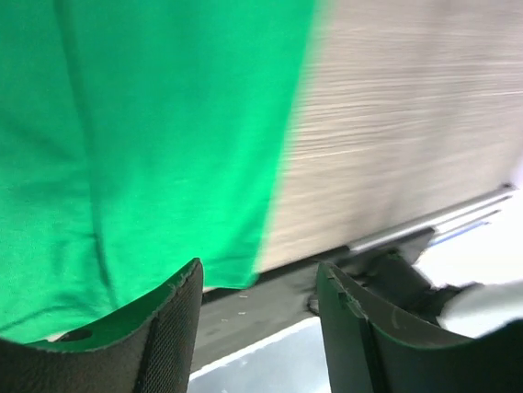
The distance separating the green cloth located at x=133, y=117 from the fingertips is 9.4 cm.
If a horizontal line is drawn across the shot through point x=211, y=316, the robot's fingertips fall above it.
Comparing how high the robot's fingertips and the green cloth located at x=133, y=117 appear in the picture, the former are lower.
